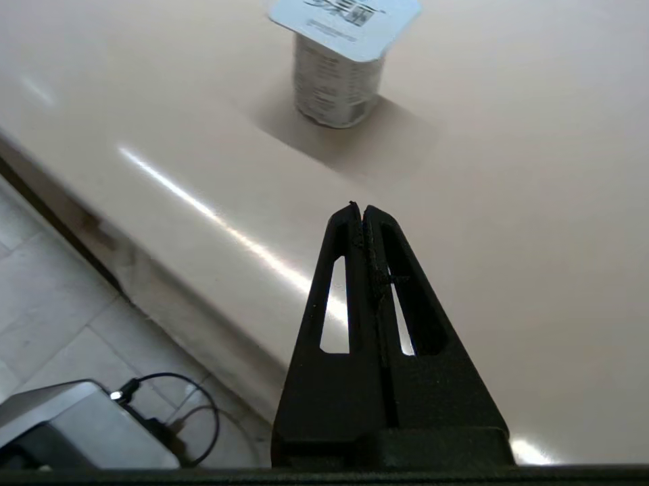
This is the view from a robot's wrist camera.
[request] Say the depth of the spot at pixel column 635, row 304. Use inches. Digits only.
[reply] 9.0
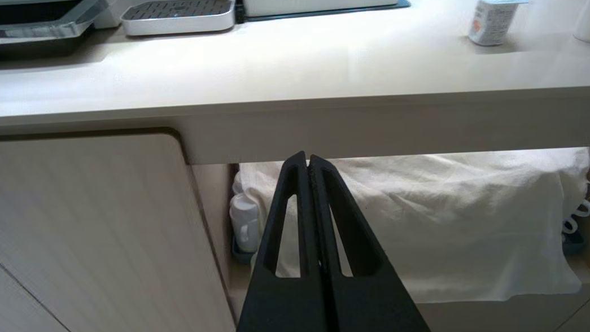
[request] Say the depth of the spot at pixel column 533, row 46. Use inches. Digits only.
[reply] 21.5
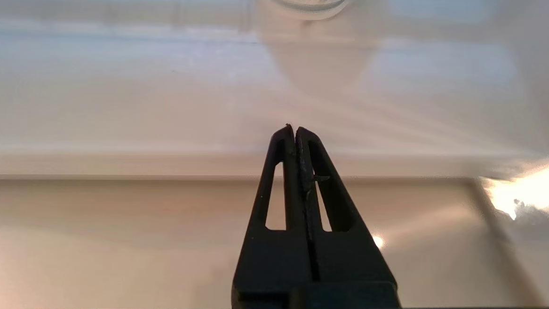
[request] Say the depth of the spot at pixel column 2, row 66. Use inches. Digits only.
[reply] 6.8
